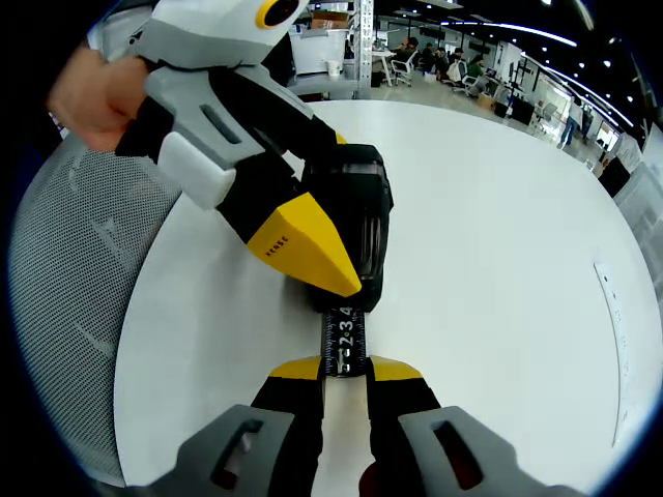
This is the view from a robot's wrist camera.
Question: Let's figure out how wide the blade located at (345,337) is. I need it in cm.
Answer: approximately 2.3 centimetres

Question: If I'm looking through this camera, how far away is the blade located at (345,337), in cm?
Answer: approximately 11.8 centimetres

